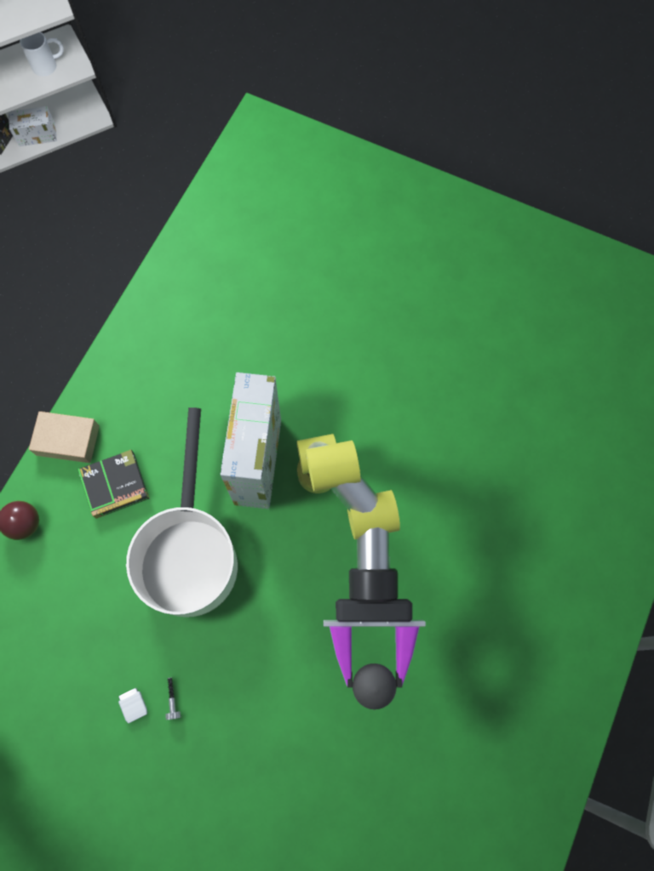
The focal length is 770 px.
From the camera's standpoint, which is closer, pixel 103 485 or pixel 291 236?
pixel 103 485

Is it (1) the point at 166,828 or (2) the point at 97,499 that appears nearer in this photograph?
(1) the point at 166,828

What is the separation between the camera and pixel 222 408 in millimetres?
1410

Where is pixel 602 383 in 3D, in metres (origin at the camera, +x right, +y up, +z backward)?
(0.513, 0.098, -1.436)

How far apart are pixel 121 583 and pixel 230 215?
74.0 centimetres

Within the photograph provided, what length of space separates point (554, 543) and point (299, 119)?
99.5cm

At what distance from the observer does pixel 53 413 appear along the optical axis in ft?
4.466

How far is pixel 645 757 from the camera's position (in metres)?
1.921

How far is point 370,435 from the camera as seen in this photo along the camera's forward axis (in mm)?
1399

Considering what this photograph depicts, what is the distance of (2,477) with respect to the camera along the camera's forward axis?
2.112 m

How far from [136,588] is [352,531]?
41.6 cm

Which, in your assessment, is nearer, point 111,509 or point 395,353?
point 111,509

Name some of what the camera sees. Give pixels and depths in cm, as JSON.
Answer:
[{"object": "bolt", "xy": [172, 703], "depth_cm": 124.0}]

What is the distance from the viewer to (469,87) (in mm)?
2530

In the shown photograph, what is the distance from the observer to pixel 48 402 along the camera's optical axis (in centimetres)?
217.9

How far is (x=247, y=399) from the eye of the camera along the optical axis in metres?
1.190

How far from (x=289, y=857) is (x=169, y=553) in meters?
0.515

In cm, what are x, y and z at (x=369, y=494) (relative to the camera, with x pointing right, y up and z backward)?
(5.4, -7.6, -98.9)
